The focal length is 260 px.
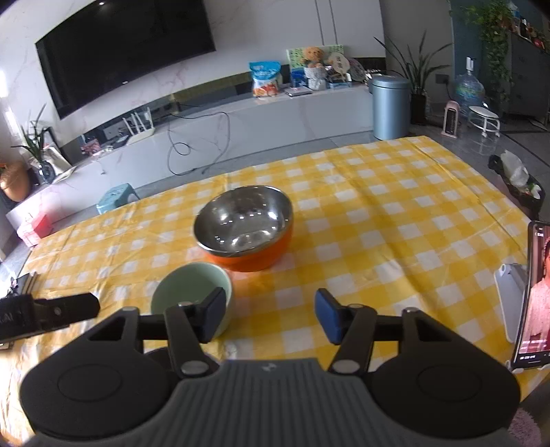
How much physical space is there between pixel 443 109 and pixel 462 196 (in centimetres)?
199.7

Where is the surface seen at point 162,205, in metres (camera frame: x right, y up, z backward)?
(-0.232, 0.056, -0.514)

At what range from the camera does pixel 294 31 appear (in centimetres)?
128.6

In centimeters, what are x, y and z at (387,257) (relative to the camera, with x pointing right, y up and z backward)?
(15.1, -3.3, -31.1)

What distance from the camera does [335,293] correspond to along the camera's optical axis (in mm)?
289

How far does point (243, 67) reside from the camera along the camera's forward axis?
1.417m

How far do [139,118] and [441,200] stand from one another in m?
1.757

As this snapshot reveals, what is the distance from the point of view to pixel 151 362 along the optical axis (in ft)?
0.177

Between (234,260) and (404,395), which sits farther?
(234,260)

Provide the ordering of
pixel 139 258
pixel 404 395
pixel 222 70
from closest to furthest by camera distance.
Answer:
pixel 404 395 < pixel 139 258 < pixel 222 70

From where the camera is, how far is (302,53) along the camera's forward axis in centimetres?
137.6

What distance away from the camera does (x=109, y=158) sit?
1.393 m

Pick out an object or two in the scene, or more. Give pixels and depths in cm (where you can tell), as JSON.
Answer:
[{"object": "orange bowl", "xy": [246, 226], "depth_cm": 34.7}, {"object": "green bowl", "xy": [191, 292], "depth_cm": 29.5}, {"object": "stand", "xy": [512, 298]}]

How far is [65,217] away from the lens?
154.9cm

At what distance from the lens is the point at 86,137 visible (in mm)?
1499

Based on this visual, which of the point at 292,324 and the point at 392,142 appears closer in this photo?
the point at 292,324

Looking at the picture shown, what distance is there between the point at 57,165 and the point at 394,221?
2182 millimetres

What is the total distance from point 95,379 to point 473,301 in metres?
0.345
